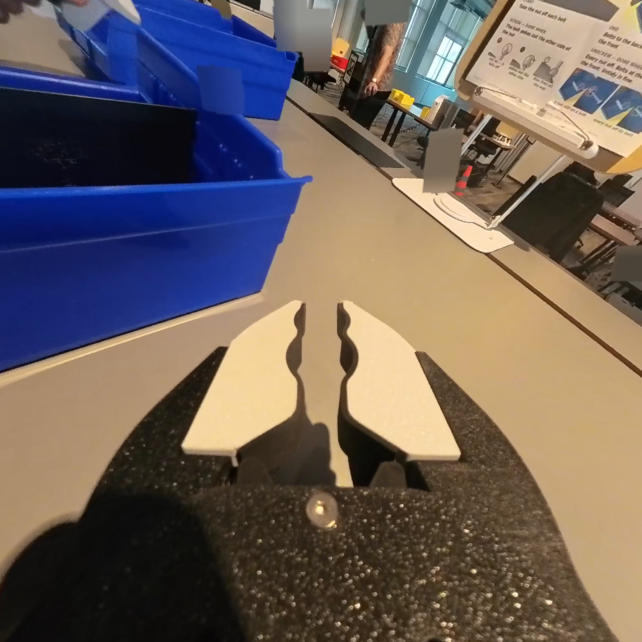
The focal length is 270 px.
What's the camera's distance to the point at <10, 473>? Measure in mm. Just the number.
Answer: 118
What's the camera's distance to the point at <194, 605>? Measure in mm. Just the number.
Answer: 38
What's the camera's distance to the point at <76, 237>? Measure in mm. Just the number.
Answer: 109
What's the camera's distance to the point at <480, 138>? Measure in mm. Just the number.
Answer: 4753
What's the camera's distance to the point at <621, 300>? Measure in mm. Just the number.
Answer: 1683
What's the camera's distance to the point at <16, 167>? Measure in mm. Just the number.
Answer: 183
